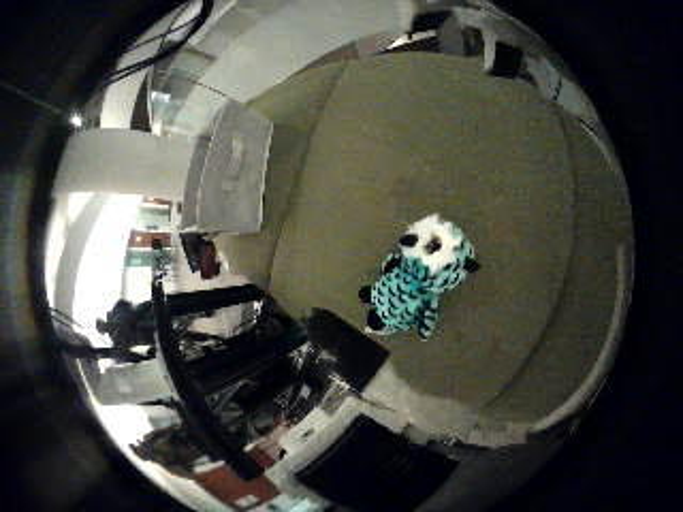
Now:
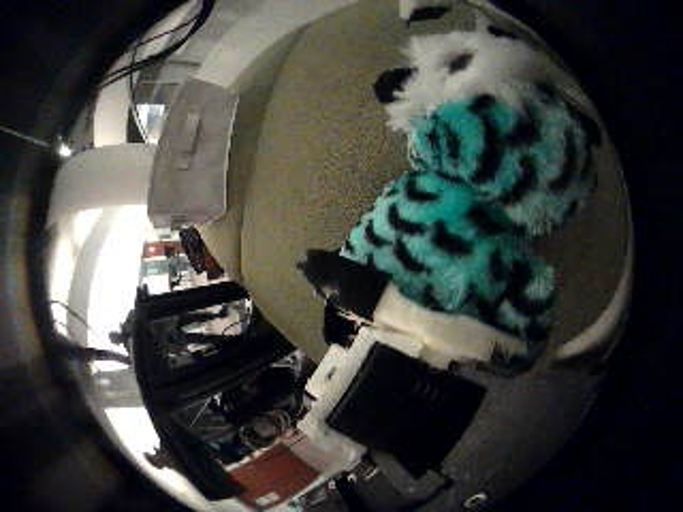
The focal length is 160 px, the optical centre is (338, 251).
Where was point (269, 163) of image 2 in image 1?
[313, 210]
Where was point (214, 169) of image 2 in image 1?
[253, 194]
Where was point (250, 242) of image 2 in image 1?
[287, 260]
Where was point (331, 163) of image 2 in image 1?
[362, 228]
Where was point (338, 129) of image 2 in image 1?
[368, 208]
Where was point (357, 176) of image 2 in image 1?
[376, 240]
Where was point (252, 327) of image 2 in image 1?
[258, 327]
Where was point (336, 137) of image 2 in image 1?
[366, 213]
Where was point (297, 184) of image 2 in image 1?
[337, 233]
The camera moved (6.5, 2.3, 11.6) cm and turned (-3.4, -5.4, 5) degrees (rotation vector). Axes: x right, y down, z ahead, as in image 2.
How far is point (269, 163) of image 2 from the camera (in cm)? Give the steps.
Same point in image 1: (313, 210)
Lens distortion: too large to triangulate
Estimated depth ~ 19.1 cm
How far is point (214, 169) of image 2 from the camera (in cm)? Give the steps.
Same point in image 1: (253, 194)
Lens distortion: too large to triangulate
Estimated depth ~ 25.3 cm
